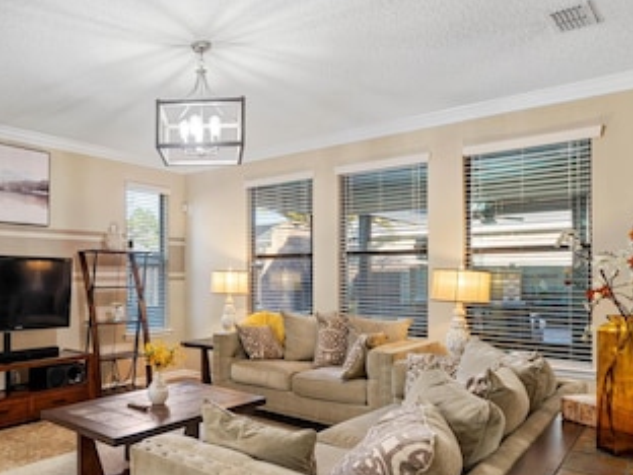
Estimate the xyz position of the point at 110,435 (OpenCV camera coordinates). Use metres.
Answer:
(-1.07, 1.03, 2.70)

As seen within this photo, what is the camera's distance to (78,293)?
17.8 ft

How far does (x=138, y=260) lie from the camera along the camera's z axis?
6.22m

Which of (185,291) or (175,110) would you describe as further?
(185,291)

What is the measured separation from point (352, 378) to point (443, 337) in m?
1.10

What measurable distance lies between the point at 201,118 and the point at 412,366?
6.30ft

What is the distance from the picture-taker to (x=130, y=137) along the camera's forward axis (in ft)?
17.6

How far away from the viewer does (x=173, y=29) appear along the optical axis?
320 cm

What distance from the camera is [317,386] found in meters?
4.51

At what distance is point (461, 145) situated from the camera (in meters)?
5.22

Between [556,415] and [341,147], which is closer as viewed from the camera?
[556,415]

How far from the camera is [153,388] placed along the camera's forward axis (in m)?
3.29

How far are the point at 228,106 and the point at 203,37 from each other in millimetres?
463

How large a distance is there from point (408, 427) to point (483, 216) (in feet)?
11.9

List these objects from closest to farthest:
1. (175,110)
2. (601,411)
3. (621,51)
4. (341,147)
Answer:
(601,411), (175,110), (621,51), (341,147)

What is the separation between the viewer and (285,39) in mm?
3498

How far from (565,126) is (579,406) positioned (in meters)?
2.87

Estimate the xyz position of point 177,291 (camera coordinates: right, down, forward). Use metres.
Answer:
(-1.74, 0.66, 6.69)

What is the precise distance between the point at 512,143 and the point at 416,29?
178cm

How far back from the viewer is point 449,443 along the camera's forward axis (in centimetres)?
167

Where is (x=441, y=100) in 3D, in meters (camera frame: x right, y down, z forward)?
(0.91, -1.07, 4.93)

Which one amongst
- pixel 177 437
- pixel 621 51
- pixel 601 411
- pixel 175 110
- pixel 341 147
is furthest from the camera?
pixel 341 147

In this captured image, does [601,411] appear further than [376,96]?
No
